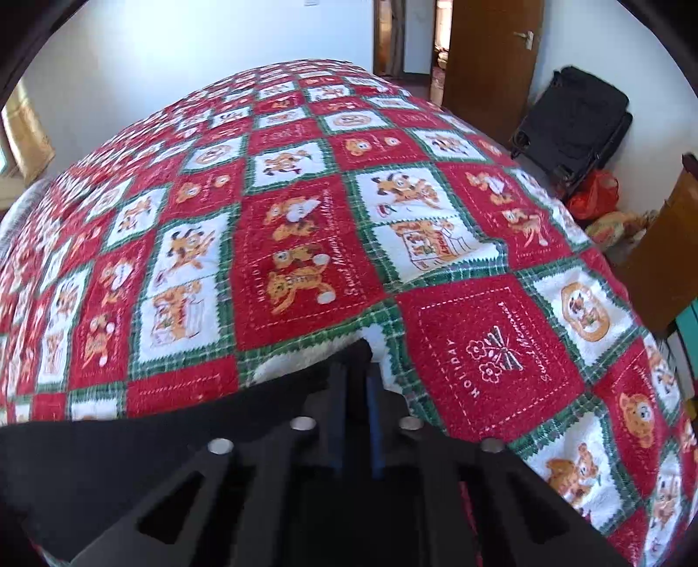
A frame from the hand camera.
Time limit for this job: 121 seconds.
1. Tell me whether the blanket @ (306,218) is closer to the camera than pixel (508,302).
No
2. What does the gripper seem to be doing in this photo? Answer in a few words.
Handling a piece of black fabric
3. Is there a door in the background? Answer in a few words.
Yes, a brown one
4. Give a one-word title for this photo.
Bedroom
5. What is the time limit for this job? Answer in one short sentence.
The time limit is 121 seconds.
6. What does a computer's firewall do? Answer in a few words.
Filters network traffic
